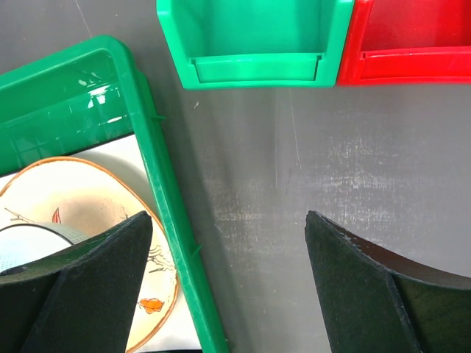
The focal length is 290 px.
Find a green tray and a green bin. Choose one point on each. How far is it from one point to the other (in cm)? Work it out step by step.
Green tray: pixel (81, 98), depth ≈ 28.2 cm
Green bin: pixel (226, 43), depth ≈ 25.3 cm
Difference across the image ≈ 14.9 cm
Depth difference = 28.2 - 25.3 = 2.9 cm
Total distance = √(difference across the image² + depth difference²) = √(14.9² + 2.9²) = 15.2 cm
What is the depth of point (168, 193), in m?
0.224
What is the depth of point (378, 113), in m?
0.245
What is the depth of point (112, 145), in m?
0.261
